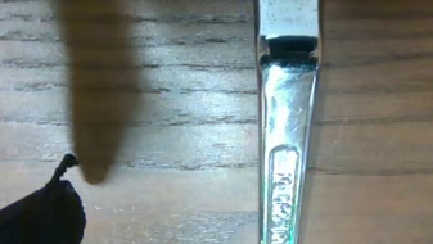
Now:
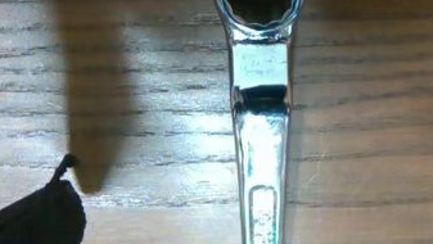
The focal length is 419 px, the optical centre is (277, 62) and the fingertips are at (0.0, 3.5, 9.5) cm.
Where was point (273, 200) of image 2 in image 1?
[295, 163]
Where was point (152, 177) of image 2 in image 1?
[165, 138]
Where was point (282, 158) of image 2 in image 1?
[307, 118]
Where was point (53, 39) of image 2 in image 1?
out of view
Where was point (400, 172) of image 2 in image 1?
[424, 140]
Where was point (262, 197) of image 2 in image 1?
[284, 159]
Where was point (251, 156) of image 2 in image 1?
[274, 113]
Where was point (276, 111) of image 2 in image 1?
[305, 63]
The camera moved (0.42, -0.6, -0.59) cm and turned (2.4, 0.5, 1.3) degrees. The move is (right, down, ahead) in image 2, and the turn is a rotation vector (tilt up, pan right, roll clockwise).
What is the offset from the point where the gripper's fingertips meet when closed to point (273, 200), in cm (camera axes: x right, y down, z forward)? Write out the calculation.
Same point in image 1: (295, 163)
Lens distortion: small
With the camera's turn undone = (295, 163) rotated by (-2.4, -0.5, -1.3) degrees = (294, 181)
Disparity in x = 294 - 273 = 21 px
Pixels from centre = 294 - 277 = 17 px
Depth = (focal length * move right - pixels from centre * move ahead) / disparity = (419 * 0.42 - 17 * (-0.59)) / 21 = (175.98 - (-10.03)) / 21 = 186.01 / 21 = 8.9 cm
Right of the camera = (x - centre x) * depth / focal length = (273 - 277) * 8.9 / 419 = -0.1 cm
Down from the camera = (y - centre y) * depth / focal length = (200 - 62) * 8.9 / 419 = 2.9 cm
Offset = (right, down, depth) - fingertips = (-0.1, 2.9, 8.9) - (0.0, 3.5, 9.5) = (-0.1, -0.6, -0.6) cm
Is that point where the fingertips would close? yes
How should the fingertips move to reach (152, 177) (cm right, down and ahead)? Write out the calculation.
Same point in image 1: (165, 138)
Lens distortion: small
With the camera's turn undone = (165, 138) rotated by (-2.4, -0.5, -1.3) degrees = (162, 159)
Disparity in y = 159 - 177 = -18 px
Pixels from centre = 159 - 62 = 97 px
Depth = (focal length * move down - pixels from centre * move ahead) / disparity = (419 * (-0.6) - 97 * (-0.59)) / (-18) = (-251.4 - (-57.23)) / (-18) = -194.17 / (-18) = 10.8 cm
Right of the camera = (x - centre x) * depth / focal length = (152 - 277) * 10.8 / 419 = -3.2 cm
Down from the camera = (y - centre y) * depth / focal length = (177 - 62) * 10.8 / 419 = 3.0 cm
Offset = (right, down, depth) - fingertips = (-3.2, 3.0, 10.8) - (0.0, 3.5, 9.5) = (-3.2, -0.5, 1.3) cm
Is that point where the fingertips would close? maybe
